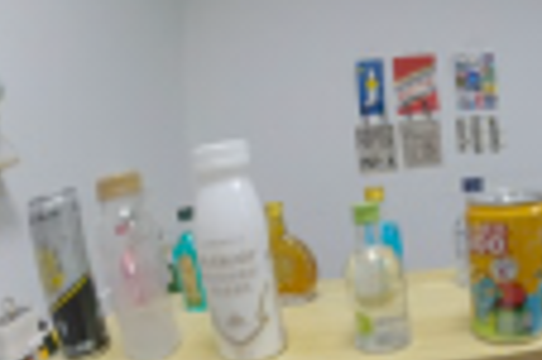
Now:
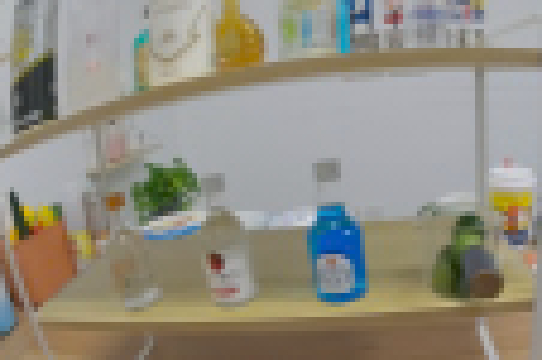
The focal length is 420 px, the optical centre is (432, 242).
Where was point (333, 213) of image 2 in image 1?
out of view
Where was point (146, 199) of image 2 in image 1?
hidden
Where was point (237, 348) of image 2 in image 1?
out of view
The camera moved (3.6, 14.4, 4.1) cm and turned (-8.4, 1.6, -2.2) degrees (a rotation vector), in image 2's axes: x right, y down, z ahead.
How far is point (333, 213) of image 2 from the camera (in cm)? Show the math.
Match in image 1: out of view, so can't triangulate
Estimated depth: about 28.2 cm
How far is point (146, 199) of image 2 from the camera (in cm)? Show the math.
Match in image 1: hidden, so can't triangulate
Estimated depth: about 129.4 cm
